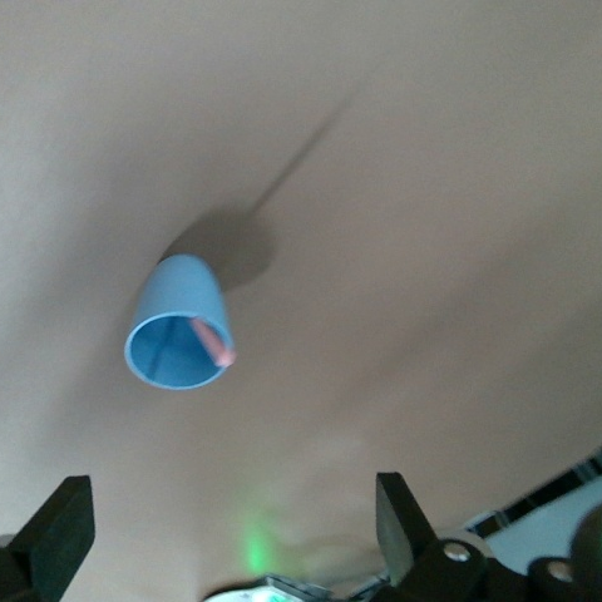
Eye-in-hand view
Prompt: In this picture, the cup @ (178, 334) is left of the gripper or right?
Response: Left.

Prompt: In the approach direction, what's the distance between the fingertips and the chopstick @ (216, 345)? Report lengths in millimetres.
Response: ~222 mm.

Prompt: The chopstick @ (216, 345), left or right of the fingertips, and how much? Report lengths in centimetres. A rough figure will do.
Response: Left by 3 cm.

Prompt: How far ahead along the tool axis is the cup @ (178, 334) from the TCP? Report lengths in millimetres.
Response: ~273 mm.

